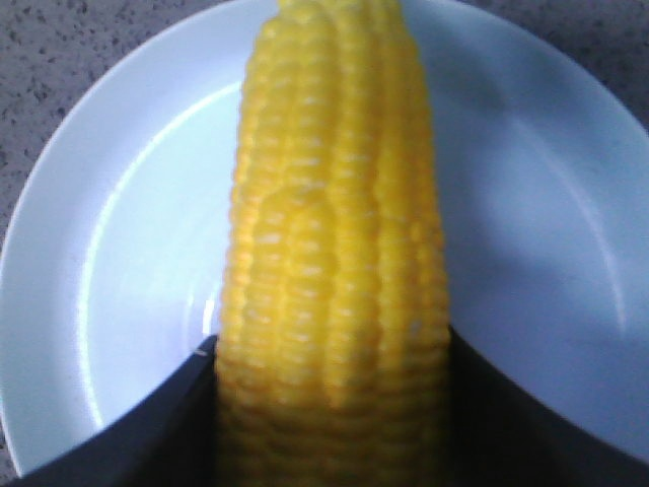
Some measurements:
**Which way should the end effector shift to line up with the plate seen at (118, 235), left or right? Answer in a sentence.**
To line up with the plate seen at (118, 235), the gripper must shift left.

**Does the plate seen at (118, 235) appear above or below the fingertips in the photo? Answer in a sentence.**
In the photo, the plate seen at (118, 235) is above the fingertips.

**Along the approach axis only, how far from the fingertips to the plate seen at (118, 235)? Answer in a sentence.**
To be level with the plate seen at (118, 235), the gripper must still advance 4.3 cm.

